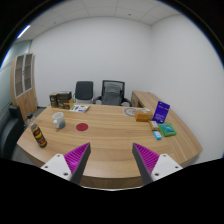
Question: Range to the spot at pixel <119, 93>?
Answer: 1.52 m

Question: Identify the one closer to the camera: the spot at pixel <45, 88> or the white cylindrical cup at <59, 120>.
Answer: the white cylindrical cup at <59, 120>

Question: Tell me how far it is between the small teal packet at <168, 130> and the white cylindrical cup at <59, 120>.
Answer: 0.84 m

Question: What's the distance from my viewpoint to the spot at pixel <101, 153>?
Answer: 0.43 m

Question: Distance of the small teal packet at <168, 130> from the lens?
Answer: 0.60 m

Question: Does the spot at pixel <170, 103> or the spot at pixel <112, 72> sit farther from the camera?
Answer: the spot at pixel <112, 72>

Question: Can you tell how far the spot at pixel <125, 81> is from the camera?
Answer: 1.93 m

